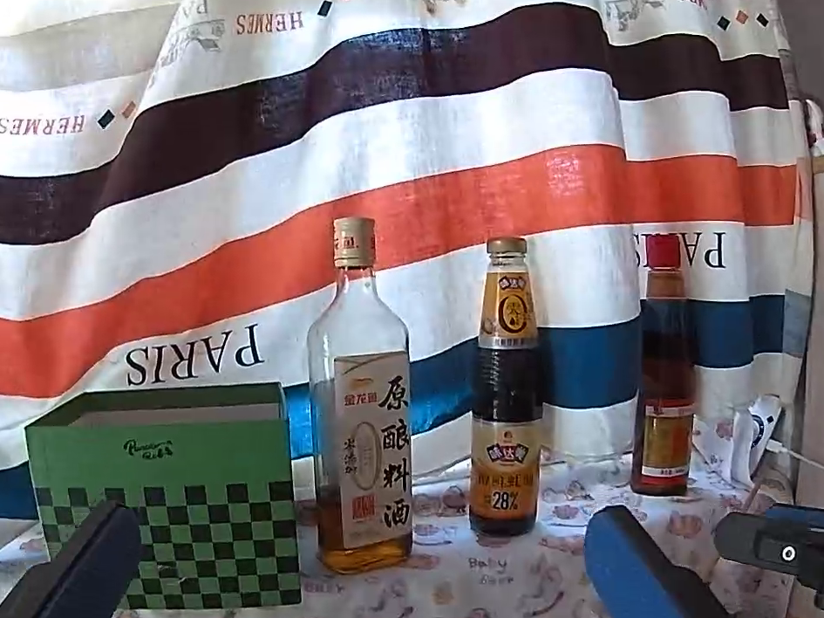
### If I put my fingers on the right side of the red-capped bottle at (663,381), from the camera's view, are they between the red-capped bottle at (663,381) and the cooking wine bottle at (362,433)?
No.

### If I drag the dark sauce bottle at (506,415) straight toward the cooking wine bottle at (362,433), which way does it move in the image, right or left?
Left.

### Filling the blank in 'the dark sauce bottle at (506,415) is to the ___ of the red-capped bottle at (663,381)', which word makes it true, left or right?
Left.

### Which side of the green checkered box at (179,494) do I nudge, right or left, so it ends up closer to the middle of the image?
Left.

